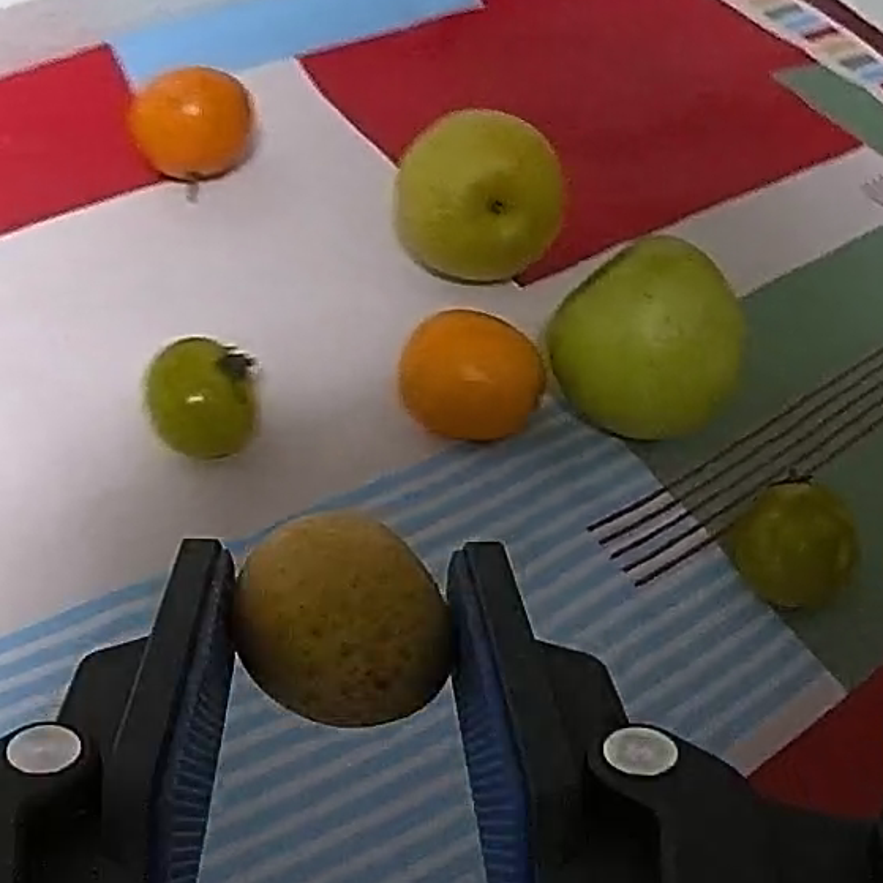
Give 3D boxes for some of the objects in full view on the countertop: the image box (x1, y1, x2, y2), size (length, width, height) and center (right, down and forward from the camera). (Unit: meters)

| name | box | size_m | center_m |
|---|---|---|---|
| green tomato | [725, 482, 858, 611] | [0.027, 0.023, 0.024] | [0.079, 0.029, 0.213] |
| green apple | [545, 235, 746, 441] | [0.044, 0.033, 0.045] | [0.050, -0.017, 0.235] |
| green tomato | [144, 336, 259, 460] | [0.026, 0.021, 0.024] | [-0.058, -0.007, 0.233] |

